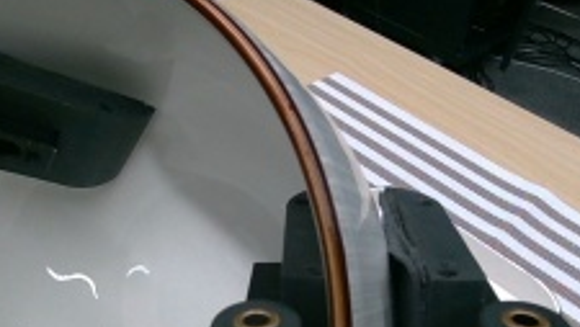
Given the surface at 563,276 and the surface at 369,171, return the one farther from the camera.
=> surface at 369,171
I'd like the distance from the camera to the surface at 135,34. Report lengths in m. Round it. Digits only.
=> 0.11
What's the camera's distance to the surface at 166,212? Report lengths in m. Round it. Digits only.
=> 0.15
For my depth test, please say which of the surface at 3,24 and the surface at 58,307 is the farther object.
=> surface at 58,307
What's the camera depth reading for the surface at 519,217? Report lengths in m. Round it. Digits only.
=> 0.41
